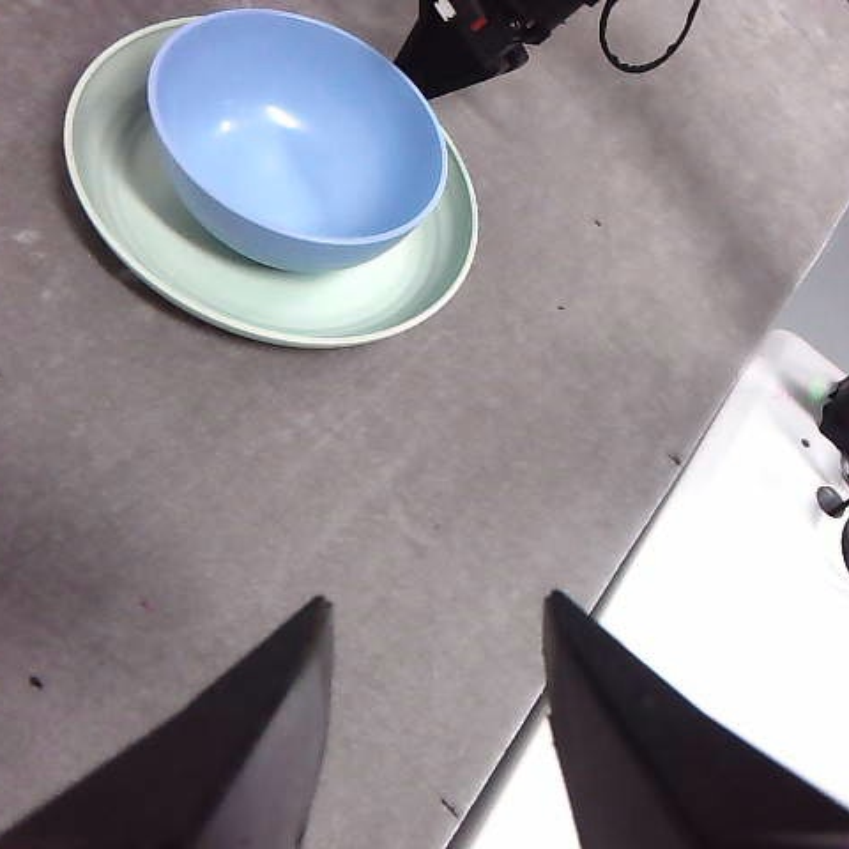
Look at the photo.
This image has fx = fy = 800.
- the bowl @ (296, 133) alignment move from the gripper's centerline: Left 7.9cm; up 6.7cm
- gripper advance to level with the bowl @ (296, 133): 35.3cm
